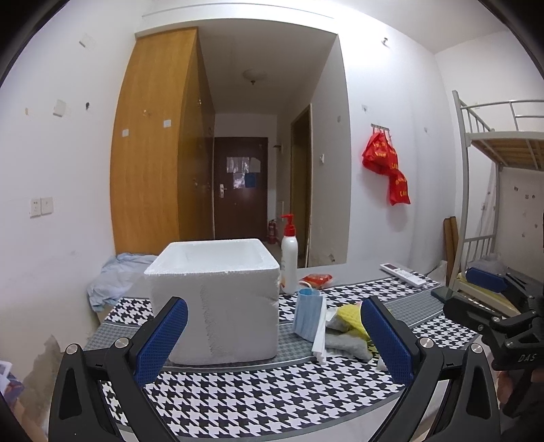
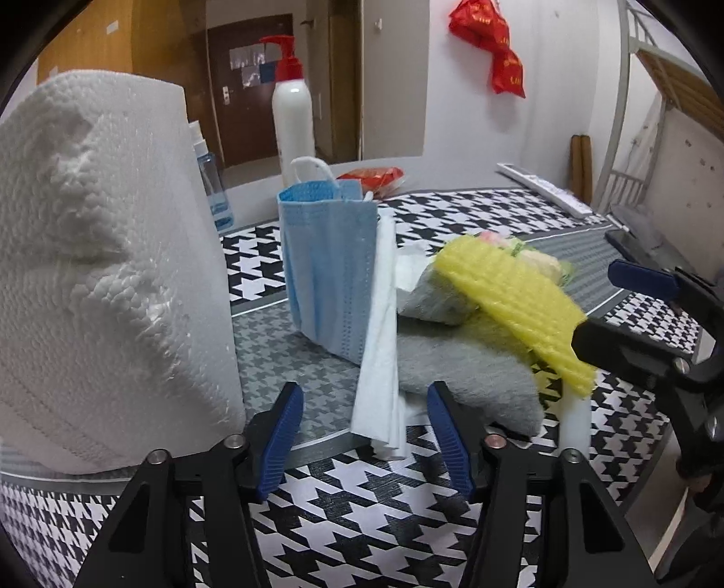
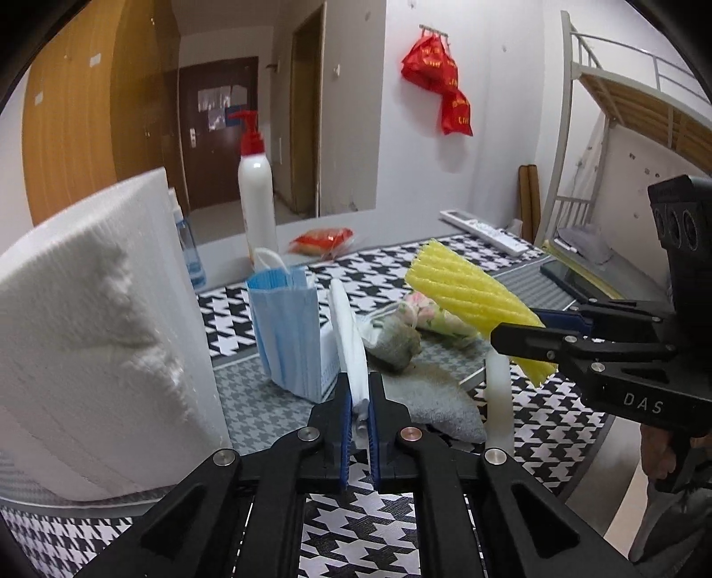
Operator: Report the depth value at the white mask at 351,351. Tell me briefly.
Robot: About 0.4 ft.
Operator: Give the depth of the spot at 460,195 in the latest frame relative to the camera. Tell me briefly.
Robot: Roughly 5.3 ft from the viewpoint.
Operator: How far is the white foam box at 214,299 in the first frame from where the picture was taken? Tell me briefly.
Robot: It's about 0.8 ft away.
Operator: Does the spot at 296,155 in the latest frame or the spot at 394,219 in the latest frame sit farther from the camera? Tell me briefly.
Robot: The spot at 296,155 in the latest frame sits farther back.
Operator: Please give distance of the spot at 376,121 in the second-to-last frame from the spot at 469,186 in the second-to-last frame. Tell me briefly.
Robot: Roughly 5.1 ft in a straight line.
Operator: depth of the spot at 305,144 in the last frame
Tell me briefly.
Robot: That's 7.5 ft.
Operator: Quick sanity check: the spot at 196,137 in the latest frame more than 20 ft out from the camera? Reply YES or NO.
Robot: NO
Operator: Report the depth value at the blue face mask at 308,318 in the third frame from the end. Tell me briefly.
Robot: Somewhere near 1.1 ft.
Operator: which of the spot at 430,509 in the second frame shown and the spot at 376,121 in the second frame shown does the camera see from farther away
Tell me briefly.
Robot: the spot at 376,121 in the second frame shown
